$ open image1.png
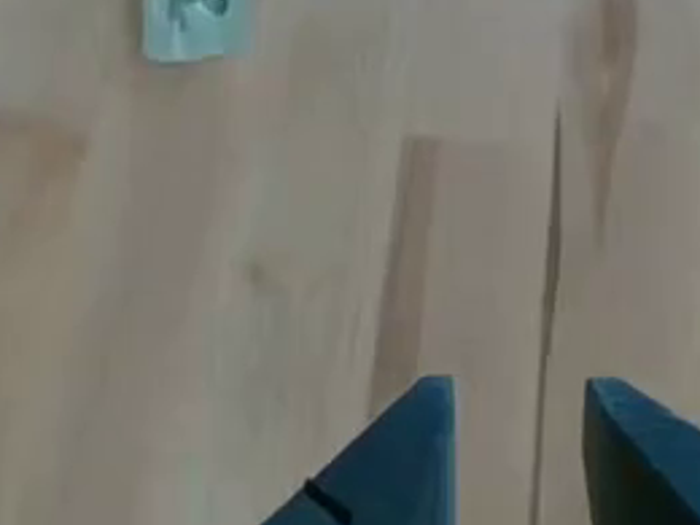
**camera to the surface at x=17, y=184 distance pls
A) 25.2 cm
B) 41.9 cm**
A

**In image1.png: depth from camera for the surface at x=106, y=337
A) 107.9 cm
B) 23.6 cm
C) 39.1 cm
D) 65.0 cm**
B

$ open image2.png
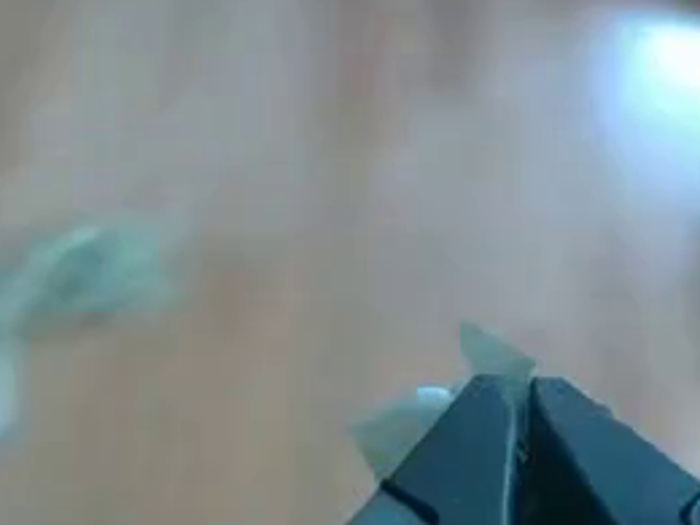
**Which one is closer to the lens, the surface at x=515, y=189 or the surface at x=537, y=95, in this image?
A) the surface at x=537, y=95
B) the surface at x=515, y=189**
B

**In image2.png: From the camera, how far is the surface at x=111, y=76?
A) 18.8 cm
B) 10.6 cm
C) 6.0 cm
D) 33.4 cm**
D

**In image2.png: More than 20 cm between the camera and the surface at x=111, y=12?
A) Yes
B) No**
A

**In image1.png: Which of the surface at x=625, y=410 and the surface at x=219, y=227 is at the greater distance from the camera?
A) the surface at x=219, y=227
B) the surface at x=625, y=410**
A

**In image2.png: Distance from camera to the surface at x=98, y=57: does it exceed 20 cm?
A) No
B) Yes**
B

